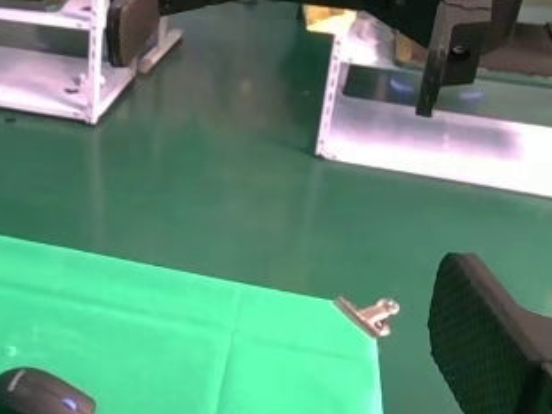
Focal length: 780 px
Let me know the depth of pixel (47, 366). In inches, please.
About 30.1 inches.
Let me know the depth of pixel (190, 326). In inches, please.
About 33.5 inches.
Let me know the depth of pixel (226, 215). In inches, please.
About 91.1 inches.
Let me know the depth of pixel (265, 116). In inches, please.
About 115.3 inches.
Let me know the depth of pixel (375, 221). In inches, please.
About 93.9 inches.
Let me know the depth of pixel (84, 334). In inches, please.
About 32.0 inches.
the depth at pixel (36, 286) (inches)?
It's roughly 34.1 inches from the lens.
